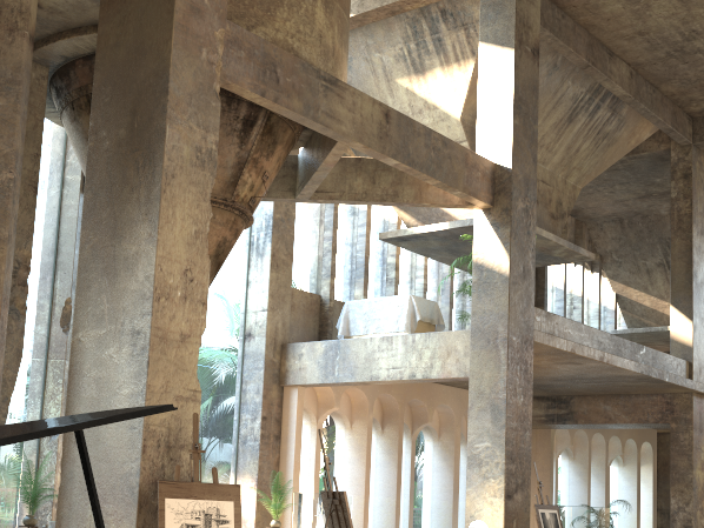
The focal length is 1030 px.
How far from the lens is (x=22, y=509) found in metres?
39.1

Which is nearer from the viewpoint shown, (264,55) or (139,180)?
(139,180)

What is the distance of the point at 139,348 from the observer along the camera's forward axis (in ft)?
28.1

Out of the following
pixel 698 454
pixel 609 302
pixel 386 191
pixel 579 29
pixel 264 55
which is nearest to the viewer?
pixel 264 55

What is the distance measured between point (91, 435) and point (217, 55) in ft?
11.8

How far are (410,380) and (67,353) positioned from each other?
510 centimetres

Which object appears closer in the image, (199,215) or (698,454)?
(199,215)

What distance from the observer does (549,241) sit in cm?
1849

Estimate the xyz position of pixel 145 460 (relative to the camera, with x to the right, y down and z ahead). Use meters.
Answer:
(-1.69, 1.61, 8.31)

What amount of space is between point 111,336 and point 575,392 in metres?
13.8

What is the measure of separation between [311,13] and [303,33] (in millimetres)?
319

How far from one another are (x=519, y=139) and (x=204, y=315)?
7.46 meters

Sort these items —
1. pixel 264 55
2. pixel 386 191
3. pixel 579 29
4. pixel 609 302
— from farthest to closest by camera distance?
pixel 609 302 → pixel 579 29 → pixel 386 191 → pixel 264 55

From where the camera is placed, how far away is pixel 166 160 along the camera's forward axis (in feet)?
29.2

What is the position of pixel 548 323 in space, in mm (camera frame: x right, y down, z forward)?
(2968, 923, 15806)

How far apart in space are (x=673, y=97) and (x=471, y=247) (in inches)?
196

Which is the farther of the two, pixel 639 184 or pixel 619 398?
pixel 639 184

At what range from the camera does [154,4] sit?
369 inches

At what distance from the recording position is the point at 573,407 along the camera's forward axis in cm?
2142

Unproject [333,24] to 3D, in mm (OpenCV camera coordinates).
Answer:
(-227, -2856, 12657)

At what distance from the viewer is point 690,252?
20.6 m

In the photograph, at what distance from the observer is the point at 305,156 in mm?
14473

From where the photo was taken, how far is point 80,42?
11633 mm
